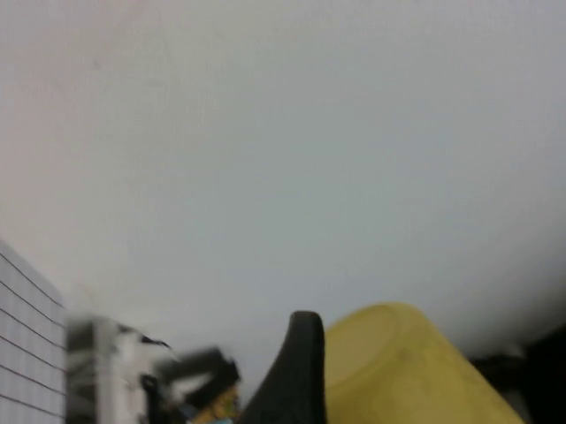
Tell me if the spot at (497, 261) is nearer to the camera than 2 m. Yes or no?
yes
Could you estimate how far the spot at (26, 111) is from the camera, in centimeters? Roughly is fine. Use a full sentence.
In camera coordinates, the spot at (26, 111) has a depth of 64 cm.
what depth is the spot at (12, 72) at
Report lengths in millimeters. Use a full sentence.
The spot at (12, 72) appears at a camera distance of 593 mm.
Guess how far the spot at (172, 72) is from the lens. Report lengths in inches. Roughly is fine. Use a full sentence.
The spot at (172, 72) is at a depth of 26 in.
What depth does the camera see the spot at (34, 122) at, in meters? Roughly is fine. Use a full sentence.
The spot at (34, 122) lies at roughly 0.66 m from the camera.
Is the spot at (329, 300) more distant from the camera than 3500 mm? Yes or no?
no
